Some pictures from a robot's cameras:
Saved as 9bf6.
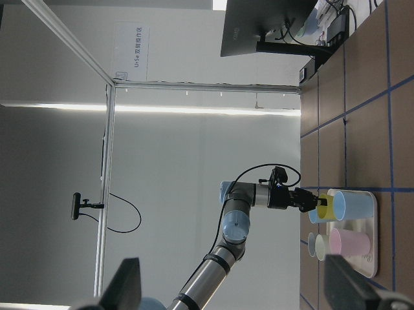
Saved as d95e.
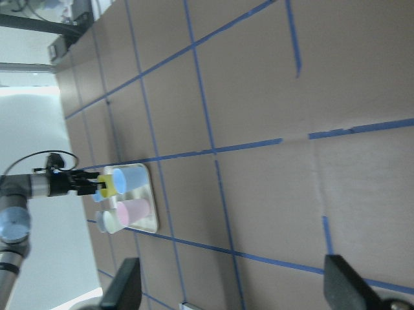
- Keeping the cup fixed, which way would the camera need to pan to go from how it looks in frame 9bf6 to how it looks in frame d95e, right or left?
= right
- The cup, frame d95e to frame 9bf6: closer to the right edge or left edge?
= right edge
